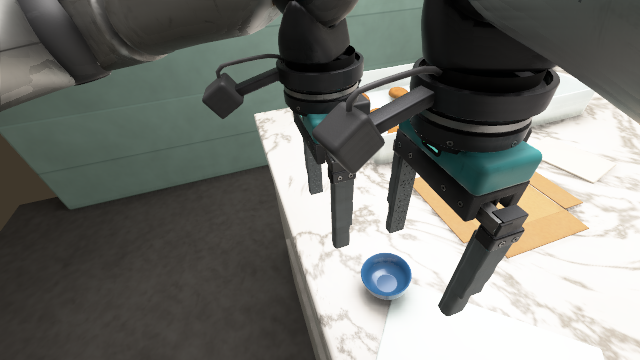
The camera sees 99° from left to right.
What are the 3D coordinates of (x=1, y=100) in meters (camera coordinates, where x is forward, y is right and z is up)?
(0.211, -0.242, 0.060)

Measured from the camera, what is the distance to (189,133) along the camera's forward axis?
170.4cm

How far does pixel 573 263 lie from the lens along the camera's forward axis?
0.485 m

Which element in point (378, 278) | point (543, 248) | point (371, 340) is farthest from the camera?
point (543, 248)

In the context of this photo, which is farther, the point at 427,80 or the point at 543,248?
the point at 543,248

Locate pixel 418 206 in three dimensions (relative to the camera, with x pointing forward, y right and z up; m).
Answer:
(0.606, 0.215, -0.058)

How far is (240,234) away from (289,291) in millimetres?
460

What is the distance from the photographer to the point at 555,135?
0.791 meters

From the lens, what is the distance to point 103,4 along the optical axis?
0.771ft

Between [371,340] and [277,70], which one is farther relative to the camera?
[371,340]

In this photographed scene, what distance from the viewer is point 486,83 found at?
12.6cm

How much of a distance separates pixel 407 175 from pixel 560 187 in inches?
23.42

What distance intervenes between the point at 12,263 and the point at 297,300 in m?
1.559

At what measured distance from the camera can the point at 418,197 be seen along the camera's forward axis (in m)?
0.627

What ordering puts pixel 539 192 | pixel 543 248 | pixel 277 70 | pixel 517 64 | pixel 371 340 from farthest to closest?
pixel 539 192
pixel 543 248
pixel 371 340
pixel 277 70
pixel 517 64

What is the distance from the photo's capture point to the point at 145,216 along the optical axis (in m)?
1.701

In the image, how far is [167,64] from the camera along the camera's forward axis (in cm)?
144.7

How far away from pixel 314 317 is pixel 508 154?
0.763 m

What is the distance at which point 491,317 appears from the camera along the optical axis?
0.418 meters

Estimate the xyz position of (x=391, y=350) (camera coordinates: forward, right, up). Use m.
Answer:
(0.391, 0.101, -0.240)

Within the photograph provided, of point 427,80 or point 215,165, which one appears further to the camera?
point 215,165

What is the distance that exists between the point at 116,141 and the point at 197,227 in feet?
2.226

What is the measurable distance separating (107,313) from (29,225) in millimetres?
982
